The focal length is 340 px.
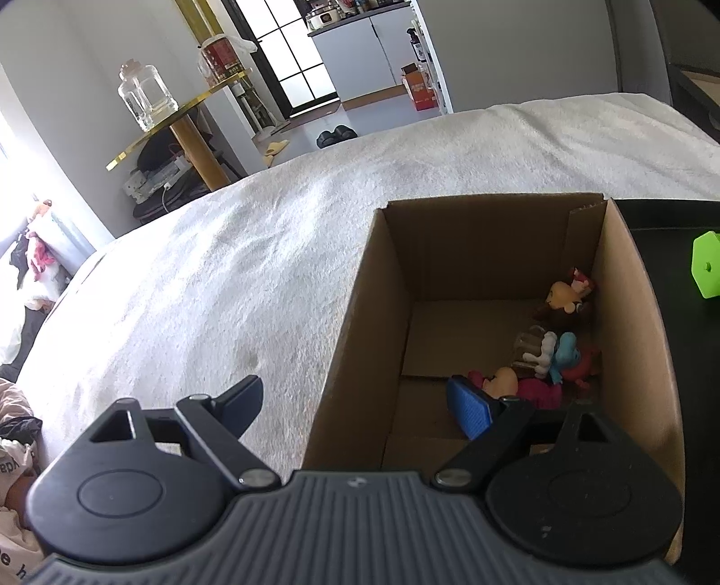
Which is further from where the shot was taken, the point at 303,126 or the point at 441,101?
the point at 303,126

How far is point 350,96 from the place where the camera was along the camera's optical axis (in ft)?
7.364

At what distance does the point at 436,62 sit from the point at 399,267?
1.373 m

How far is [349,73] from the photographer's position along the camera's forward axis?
6.850 feet

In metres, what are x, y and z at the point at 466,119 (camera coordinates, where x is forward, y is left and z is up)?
(0.487, -0.191, 0.304)

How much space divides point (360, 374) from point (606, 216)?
16.2 centimetres

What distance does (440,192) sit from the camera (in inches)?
14.77

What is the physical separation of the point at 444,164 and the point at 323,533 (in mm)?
454

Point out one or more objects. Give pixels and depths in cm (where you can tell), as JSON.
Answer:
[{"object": "glass jar", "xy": [146, 97]}, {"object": "cardboard box", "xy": [365, 315], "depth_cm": 16.4}]

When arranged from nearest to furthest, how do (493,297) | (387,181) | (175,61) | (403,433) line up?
1. (403,433)
2. (493,297)
3. (387,181)
4. (175,61)

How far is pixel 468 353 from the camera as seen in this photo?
20.7 centimetres

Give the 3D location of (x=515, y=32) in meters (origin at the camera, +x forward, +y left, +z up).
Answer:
(0.899, -0.646, 1.070)

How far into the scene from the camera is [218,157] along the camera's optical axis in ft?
4.644

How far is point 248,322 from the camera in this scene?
326mm

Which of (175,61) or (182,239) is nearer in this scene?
(182,239)

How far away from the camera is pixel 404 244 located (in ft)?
0.687

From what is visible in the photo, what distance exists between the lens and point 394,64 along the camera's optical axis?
6.485 ft

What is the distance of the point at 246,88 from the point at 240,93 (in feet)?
0.347
